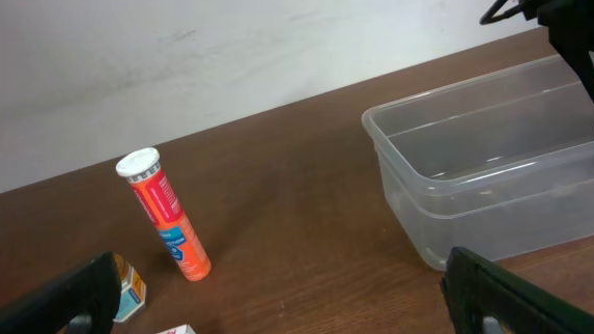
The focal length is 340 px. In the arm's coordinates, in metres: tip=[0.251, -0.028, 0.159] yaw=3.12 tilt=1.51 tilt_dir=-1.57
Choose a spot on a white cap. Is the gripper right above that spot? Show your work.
White cap: pixel (140, 159)
Where the gripper would land: below the picture
Error right in the picture: about -0.125 m
Error up in the picture: about 0.157 m
Picture right, in the arm's axes = (cos(yaw), sin(yaw)) = (cos(3.12), sin(3.12)) = (-1.000, 0.022)
Picture up, in the arm's axes = (-sin(yaw), cos(yaw)) = (-0.022, -1.000)
Move = error right * picture right + error up * picture up = -0.125 * (-1.000, 0.022) + 0.157 * (-0.022, -1.000) = (0.122, -0.160) m
Goal = tip + move = (0.251, -0.028) + (0.122, -0.160) = (0.373, -0.188) m
Distance to move = sqrt(0.122^2 + (-0.160)^2) = 0.201 m
Lined up (within 0.02 m)? 0.201 >= 0.02, so no
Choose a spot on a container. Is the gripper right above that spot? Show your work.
Container: pixel (487, 204)
Where the gripper would land: below the picture
Error right in the picture: about 0.116 m
Error up in the picture: about 0.110 m
Picture right, in the arm's axes = (cos(yaw), sin(yaw)) = (cos(3.12), sin(3.12)) = (-1.000, 0.022)
Picture up, in the arm's axes = (-sin(yaw), cos(yaw)) = (-0.022, -1.000)
Move = error right * picture right + error up * picture up = 0.116 * (-1.000, 0.022) + 0.110 * (-0.022, -1.000) = (-0.118, -0.107) m
Goal = tip + move = (0.251, -0.028) + (-0.118, -0.107) = (0.133, -0.135) m
Distance to move = sqrt((-0.118)^2 + (-0.107)^2) = 0.159 m
Lined up (within 0.02 m)? 0.159 >= 0.02, so no
